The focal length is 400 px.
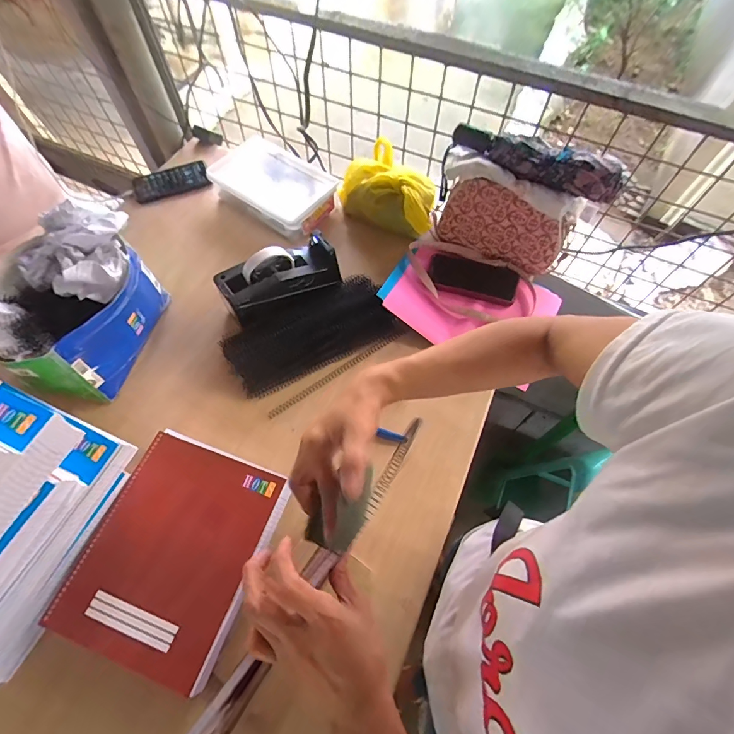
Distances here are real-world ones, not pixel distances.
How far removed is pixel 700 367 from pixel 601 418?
0.206ft

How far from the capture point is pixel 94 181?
4.262 ft

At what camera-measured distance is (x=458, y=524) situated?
4.346 feet

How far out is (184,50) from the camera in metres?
0.832

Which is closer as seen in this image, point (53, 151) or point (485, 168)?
point (485, 168)

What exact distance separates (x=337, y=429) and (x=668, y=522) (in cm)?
23.0

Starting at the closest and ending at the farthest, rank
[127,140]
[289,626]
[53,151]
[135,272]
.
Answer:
[289,626]
[135,272]
[127,140]
[53,151]

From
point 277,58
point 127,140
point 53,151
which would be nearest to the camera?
point 277,58

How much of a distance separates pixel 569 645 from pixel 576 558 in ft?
0.139

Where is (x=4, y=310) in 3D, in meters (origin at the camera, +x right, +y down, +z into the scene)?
(-0.520, -0.081, 0.573)

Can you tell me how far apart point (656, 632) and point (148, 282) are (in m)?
0.725

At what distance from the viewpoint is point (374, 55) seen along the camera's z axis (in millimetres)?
663

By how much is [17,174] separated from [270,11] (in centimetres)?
53.8

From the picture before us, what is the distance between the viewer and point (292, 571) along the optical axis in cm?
29.2

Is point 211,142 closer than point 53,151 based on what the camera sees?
Yes

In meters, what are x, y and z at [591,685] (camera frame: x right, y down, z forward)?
(0.107, 0.152, 0.191)

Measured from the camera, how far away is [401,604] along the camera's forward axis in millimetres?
520

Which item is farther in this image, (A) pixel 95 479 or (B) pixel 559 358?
(A) pixel 95 479

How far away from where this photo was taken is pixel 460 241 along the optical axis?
0.782 metres

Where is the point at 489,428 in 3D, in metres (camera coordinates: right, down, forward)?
(0.453, 0.228, 1.481)

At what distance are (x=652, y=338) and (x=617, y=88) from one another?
523 mm

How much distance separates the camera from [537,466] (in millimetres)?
1268

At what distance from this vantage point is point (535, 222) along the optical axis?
0.696 meters
